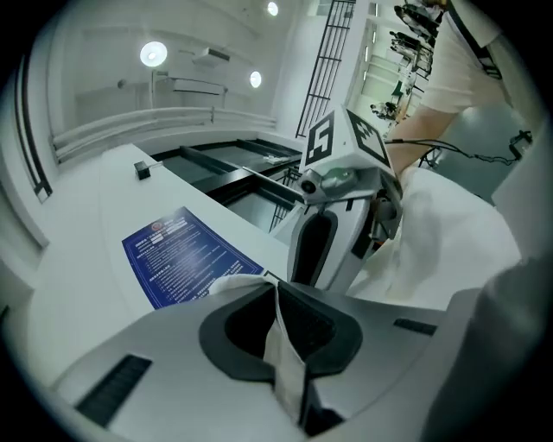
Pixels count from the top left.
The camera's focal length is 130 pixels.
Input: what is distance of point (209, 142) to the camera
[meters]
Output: I'd estimate 2.854 meters.
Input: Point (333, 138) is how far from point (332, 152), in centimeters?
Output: About 1.6 centimeters, straight-line.
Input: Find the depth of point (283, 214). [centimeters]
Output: Around 141.5 centimeters.
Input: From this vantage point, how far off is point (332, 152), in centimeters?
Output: That's 10.6 centimeters.
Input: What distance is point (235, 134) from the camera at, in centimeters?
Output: The depth is 338.9 centimeters.
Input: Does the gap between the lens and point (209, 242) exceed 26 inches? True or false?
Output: False.
